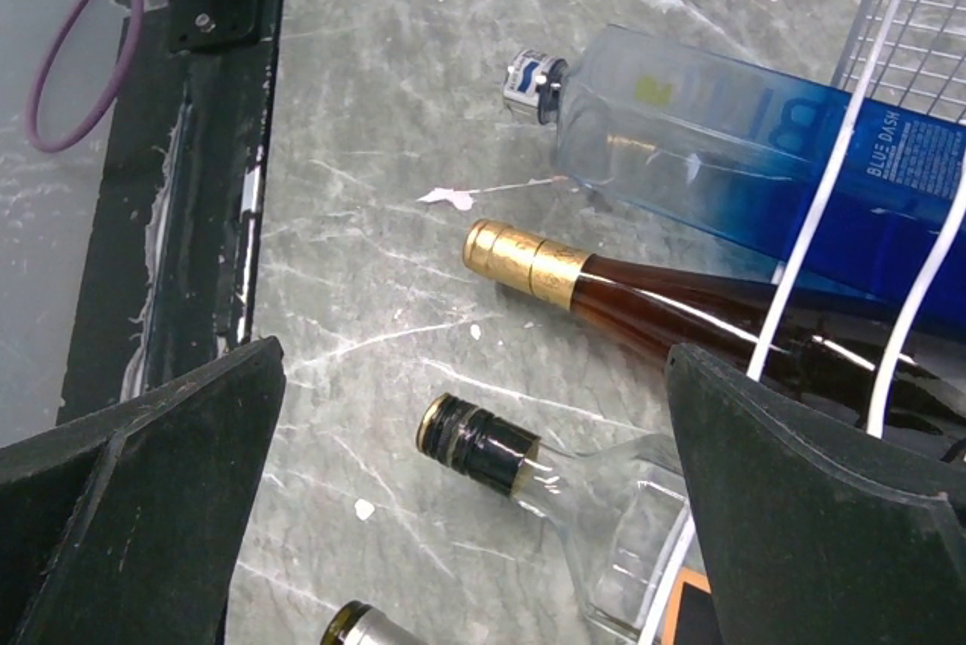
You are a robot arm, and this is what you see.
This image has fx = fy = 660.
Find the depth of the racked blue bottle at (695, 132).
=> 28.5 centimeters
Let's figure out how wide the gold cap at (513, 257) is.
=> 2.7 centimeters
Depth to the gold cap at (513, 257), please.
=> 31.8 centimeters
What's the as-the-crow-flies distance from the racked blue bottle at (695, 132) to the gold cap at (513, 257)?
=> 10.0 centimeters
